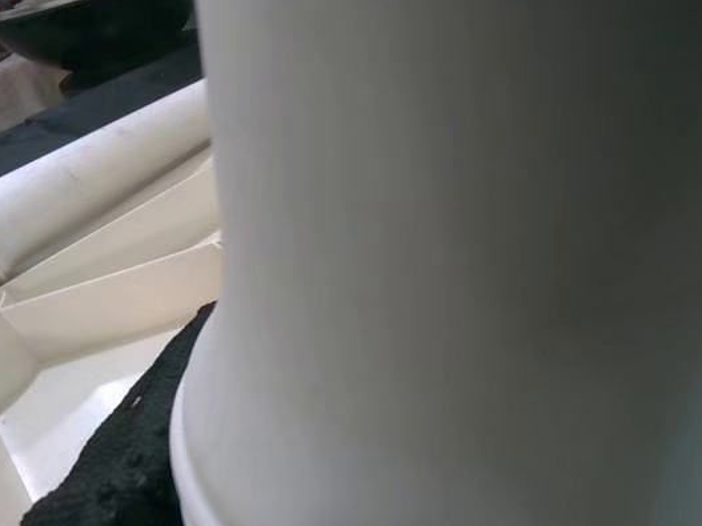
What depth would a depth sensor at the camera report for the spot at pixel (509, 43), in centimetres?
6.8cm

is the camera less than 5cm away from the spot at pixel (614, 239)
no

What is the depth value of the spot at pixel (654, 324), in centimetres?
7.2cm

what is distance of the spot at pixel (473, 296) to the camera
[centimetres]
7.2cm

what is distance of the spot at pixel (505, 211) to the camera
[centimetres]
7.2cm

